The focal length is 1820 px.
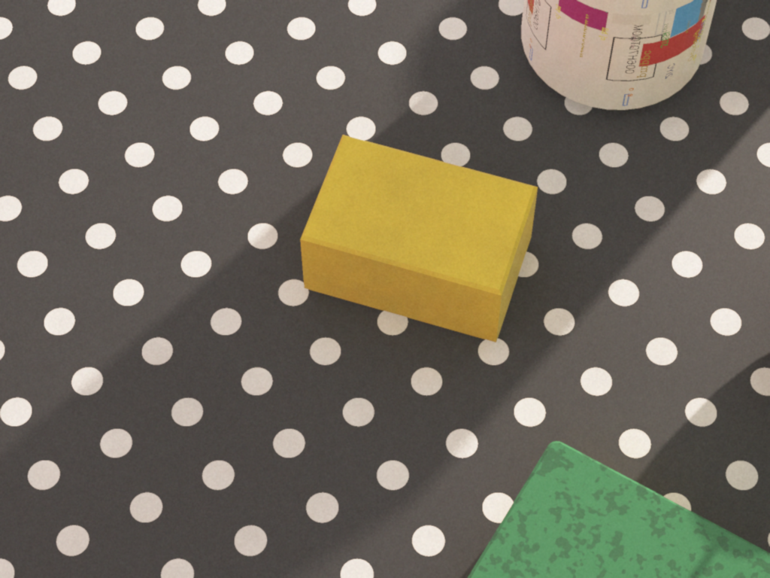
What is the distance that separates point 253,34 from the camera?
657mm

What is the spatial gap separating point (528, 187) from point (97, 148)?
155 millimetres

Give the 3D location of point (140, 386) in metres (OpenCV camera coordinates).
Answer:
(-0.079, 0.031, 0.587)

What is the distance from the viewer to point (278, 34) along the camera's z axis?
65.7 cm

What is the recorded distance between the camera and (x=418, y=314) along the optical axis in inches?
23.39

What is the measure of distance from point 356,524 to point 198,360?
77 mm

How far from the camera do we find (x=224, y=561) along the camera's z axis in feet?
1.83

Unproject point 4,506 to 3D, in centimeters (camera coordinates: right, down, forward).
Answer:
(-11.9, 6.8, 56.7)

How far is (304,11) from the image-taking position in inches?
26.08

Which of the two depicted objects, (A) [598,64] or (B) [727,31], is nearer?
(A) [598,64]

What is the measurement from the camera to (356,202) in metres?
0.58

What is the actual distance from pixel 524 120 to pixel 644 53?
53 millimetres

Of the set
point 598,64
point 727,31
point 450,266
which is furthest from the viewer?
point 727,31

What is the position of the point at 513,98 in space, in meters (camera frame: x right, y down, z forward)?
(0.046, -0.068, 0.643)

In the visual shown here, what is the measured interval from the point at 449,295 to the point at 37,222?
14.7cm

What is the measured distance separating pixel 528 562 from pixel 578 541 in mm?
16

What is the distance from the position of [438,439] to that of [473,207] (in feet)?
0.24

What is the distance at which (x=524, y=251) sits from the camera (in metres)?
0.60

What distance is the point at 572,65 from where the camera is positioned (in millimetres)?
620

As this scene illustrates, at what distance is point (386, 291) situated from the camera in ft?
1.93

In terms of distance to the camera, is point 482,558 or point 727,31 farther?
point 727,31

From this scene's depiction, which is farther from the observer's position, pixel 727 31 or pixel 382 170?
pixel 727 31

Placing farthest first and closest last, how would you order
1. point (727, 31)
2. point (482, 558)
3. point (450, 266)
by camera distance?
point (727, 31) → point (450, 266) → point (482, 558)
